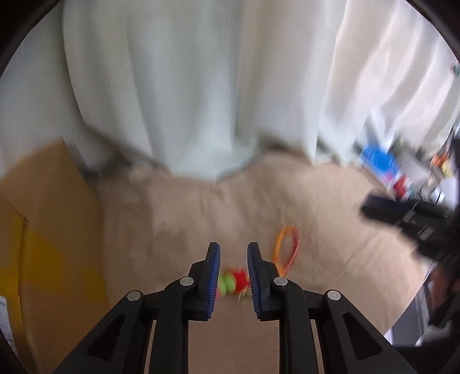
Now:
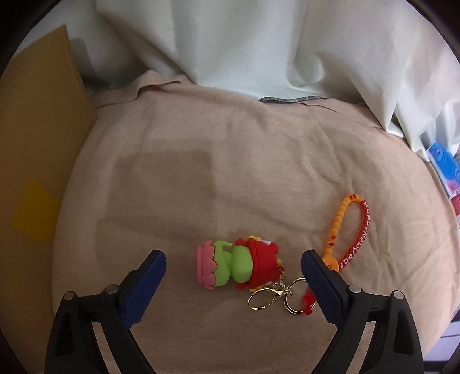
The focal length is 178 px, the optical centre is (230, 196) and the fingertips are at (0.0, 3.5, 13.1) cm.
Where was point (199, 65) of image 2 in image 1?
[170, 161]
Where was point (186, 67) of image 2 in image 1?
[161, 162]
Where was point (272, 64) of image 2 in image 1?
[220, 140]
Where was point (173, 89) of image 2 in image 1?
[156, 182]
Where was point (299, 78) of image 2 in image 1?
[241, 142]
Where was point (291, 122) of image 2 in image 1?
[239, 190]
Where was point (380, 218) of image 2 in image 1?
[310, 236]
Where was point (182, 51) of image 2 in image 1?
[156, 152]
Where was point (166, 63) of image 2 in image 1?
[145, 161]
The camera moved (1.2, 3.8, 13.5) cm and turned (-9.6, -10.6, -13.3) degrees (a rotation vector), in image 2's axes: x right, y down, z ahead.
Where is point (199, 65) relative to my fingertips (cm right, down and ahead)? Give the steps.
Match in image 1: (170, 161)
Lens distortion: too large to triangulate
Depth by eye ≈ 18.8 cm
Right of the camera ≈ -4.2 cm
Down from the camera ≈ -17.4 cm
Offset = (right, down, depth) - fingertips = (-4.2, -17.4, 18.8) - (0.0, 3.5, 13.1) = (-4.2, -20.9, 5.7) cm
Would closing now pinch that exact spot? no
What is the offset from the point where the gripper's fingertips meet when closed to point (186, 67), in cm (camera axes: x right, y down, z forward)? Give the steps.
Match in image 1: (161, 162)
Lens distortion: too large to triangulate
Depth by eye ≈ 18.7 cm
Right of the camera ≈ -5.9 cm
Down from the camera ≈ -17.2 cm
Offset = (right, down, depth) - fingertips = (-5.9, -17.2, 18.7) - (0.0, 3.5, 13.1) = (-5.9, -20.7, 5.6) cm
Would closing now pinch that exact spot? no
